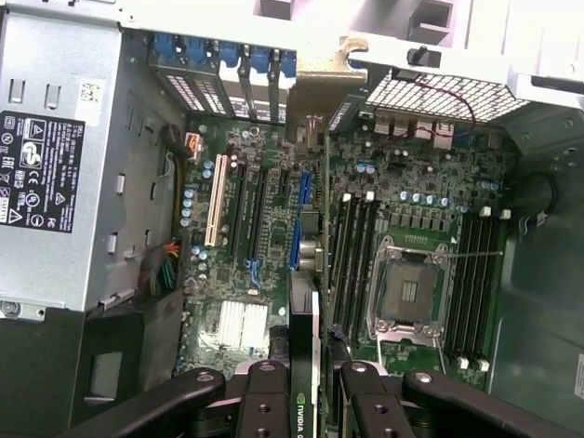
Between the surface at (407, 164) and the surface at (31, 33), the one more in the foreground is the surface at (31, 33).
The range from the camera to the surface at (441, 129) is 0.333 m.
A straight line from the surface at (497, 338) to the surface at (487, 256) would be 0.082 m long.
